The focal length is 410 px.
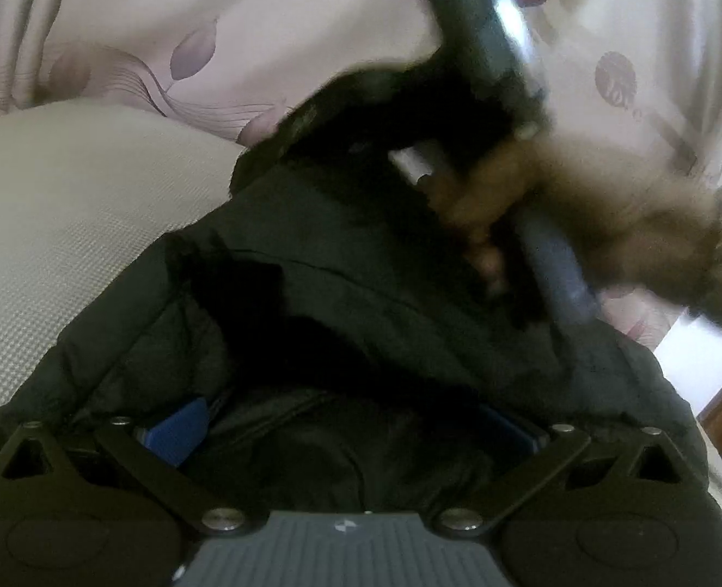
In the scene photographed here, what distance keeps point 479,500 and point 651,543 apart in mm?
33

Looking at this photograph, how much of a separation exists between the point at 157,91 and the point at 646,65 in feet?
2.03

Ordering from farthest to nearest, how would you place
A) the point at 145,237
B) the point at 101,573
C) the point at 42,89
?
the point at 42,89, the point at 145,237, the point at 101,573

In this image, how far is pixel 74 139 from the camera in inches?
11.50

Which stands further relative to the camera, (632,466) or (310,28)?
(310,28)

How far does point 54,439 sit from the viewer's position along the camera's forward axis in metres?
0.07

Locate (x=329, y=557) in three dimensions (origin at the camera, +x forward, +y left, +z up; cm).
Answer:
(5.1, 0.4, -3.9)

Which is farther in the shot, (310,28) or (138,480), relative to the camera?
(310,28)

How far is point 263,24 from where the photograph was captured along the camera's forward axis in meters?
0.37

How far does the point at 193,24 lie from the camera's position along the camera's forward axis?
0.36 metres

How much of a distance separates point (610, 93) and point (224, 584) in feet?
1.83

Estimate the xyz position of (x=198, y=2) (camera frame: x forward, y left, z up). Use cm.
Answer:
(34.4, 17.8, 32.9)

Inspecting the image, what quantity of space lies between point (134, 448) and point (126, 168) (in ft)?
0.97

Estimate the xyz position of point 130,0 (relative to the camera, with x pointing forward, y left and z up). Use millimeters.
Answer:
(312, 254, 334)

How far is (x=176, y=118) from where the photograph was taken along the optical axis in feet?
1.40

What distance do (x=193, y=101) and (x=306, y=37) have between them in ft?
0.51

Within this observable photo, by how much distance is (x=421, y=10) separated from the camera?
14.24 inches

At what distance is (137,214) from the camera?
0.25m

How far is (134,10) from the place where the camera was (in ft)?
1.05

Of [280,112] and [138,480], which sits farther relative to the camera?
[280,112]

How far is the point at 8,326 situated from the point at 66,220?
0.10m

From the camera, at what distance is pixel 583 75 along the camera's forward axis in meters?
0.38

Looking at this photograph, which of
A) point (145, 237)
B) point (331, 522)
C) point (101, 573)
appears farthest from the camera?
point (145, 237)
